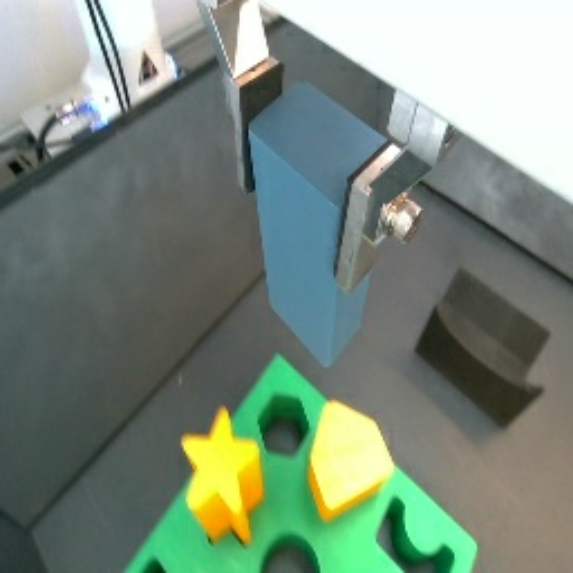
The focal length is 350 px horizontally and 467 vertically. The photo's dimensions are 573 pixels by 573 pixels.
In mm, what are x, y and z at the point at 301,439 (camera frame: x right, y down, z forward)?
(24, 128, 396)

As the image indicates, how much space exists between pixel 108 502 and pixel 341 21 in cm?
41.0

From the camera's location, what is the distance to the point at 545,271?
51.2 centimetres

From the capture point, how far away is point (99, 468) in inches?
15.11

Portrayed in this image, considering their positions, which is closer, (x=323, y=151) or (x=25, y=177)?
(x=323, y=151)

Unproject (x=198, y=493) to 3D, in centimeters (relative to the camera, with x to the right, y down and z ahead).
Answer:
(-5.4, 10.2, 23.2)

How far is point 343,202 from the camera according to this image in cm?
12.2

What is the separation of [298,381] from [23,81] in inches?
28.62

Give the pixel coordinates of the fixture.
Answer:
(480, 348)

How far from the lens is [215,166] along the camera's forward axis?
46.0 centimetres

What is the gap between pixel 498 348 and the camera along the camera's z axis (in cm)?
44.5

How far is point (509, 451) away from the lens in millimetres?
393

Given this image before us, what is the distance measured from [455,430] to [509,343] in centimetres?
12.0

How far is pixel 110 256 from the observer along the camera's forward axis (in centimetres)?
39.0

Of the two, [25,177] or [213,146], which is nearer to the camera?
[25,177]

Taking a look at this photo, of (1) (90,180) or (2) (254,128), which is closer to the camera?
(2) (254,128)

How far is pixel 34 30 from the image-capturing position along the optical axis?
0.672 m

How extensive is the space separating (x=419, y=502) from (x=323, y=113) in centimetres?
29.2
